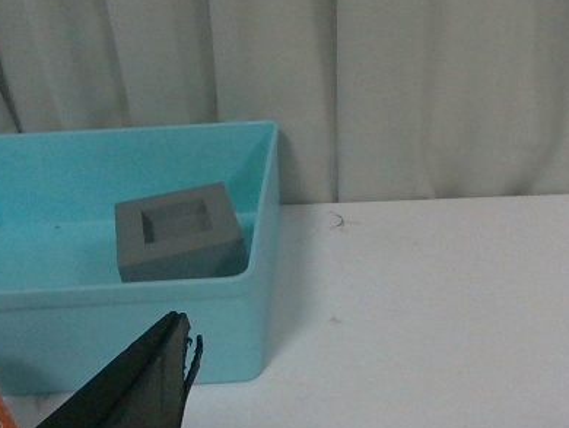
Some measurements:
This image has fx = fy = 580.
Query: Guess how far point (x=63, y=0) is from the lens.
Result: roughly 512 millimetres
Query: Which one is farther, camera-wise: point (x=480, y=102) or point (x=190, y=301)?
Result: point (x=480, y=102)
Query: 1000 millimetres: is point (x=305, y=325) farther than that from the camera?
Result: no
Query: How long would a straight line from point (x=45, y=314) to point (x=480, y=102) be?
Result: roughly 410 millimetres
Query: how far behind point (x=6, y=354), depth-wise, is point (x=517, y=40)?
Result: roughly 89 millimetres
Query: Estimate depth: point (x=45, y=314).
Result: roughly 388 millimetres
